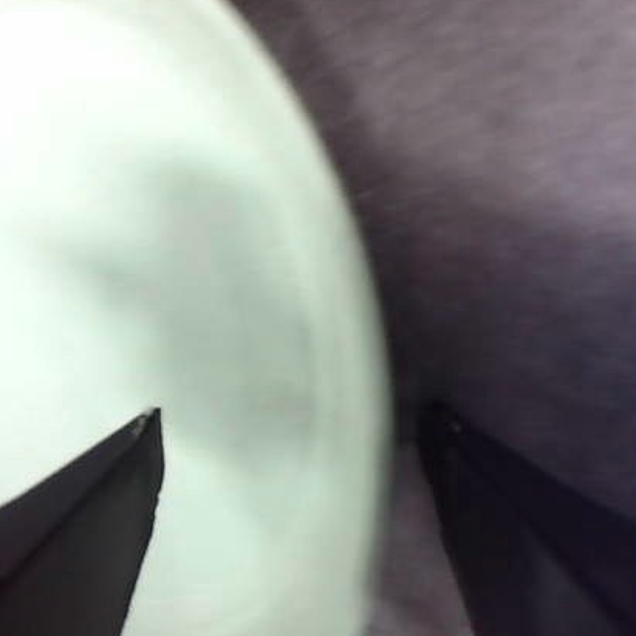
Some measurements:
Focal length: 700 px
the plate at (73, 220) lateral offset from jaws ... left by 5 cm
approach-axis distance from the gripper tips to the plate at (73, 220) ... 5 cm
